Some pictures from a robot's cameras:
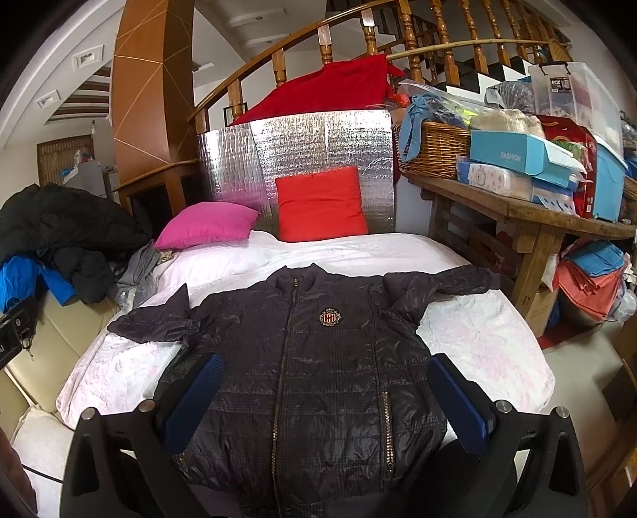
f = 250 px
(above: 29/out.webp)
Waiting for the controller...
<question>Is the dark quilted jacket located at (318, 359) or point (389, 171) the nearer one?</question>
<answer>The dark quilted jacket located at (318, 359).</answer>
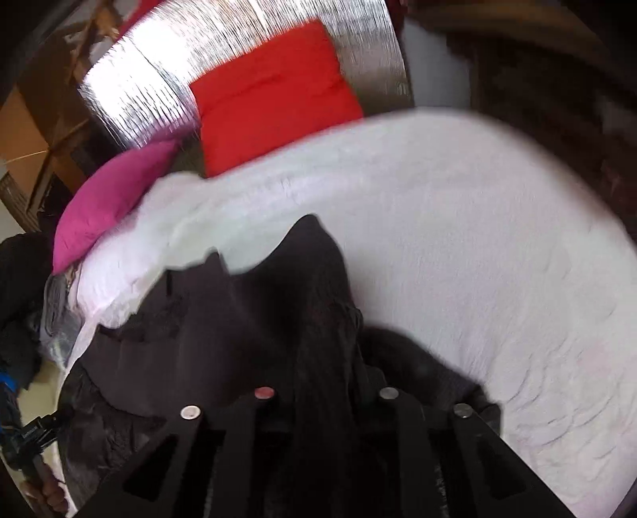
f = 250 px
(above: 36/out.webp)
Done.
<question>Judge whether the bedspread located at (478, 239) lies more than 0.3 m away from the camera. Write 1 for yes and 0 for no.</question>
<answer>0</answer>
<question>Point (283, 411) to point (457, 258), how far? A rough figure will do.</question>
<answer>0.16 m.</answer>
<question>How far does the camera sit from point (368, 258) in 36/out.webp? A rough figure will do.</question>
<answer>0.19 m.</answer>
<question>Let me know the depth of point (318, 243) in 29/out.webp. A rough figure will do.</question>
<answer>0.93 m.</answer>
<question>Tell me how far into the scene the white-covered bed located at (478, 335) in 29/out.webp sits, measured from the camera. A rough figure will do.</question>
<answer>0.43 m.</answer>
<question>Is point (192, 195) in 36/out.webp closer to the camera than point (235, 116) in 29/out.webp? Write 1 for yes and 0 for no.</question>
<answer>1</answer>
